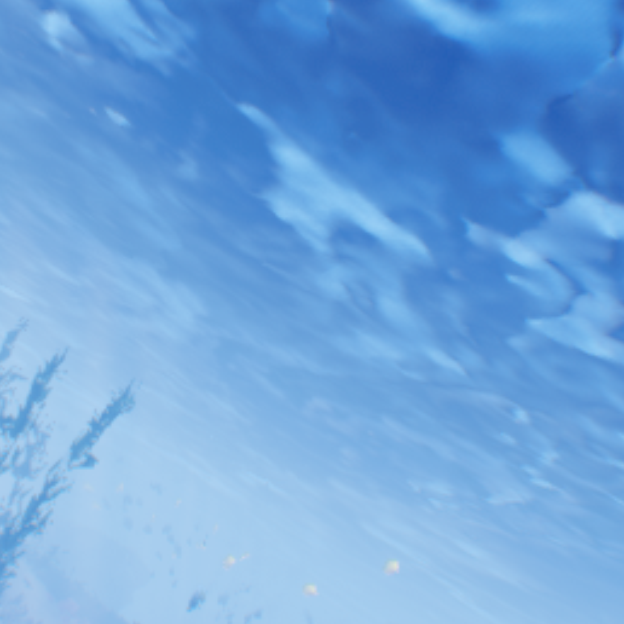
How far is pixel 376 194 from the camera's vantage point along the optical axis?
14080 millimetres

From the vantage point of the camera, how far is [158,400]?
39.9 meters

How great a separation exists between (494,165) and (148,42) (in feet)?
20.0

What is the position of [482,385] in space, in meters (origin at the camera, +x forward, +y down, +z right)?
(19.08, 1.61, 3.67)

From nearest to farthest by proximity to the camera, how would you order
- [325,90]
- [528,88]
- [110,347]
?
[528,88], [325,90], [110,347]

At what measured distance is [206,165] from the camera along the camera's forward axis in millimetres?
15911

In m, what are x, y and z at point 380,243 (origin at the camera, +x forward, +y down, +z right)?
(15.48, -1.39, 1.17)

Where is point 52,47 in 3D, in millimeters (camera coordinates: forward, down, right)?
(14546, -5347, -5260)

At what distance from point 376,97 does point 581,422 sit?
9.72m

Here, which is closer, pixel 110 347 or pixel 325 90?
pixel 325 90

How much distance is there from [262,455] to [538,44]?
31031 millimetres

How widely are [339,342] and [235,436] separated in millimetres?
18269

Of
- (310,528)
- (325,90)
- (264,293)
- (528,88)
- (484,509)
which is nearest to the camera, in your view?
(528,88)

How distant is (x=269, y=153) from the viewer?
14441mm

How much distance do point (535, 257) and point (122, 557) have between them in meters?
37.9

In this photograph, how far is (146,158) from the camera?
1687 centimetres

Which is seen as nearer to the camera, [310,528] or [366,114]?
[366,114]

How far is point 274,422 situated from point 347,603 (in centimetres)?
5118

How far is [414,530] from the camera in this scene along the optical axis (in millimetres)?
35682

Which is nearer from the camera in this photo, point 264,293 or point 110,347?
point 264,293

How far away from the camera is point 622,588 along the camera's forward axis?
27.7 metres

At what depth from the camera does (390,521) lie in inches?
1437

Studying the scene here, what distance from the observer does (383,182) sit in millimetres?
13651
